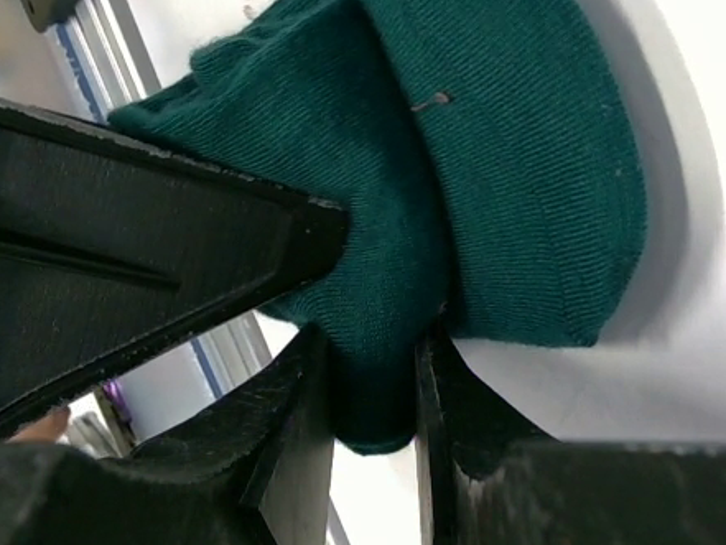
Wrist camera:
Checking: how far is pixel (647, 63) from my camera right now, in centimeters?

8.5

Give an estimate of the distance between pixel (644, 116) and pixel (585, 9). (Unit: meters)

0.017

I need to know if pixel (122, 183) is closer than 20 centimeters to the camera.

Yes

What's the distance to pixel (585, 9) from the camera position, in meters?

0.089

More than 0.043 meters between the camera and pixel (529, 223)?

Yes

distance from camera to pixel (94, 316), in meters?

0.121

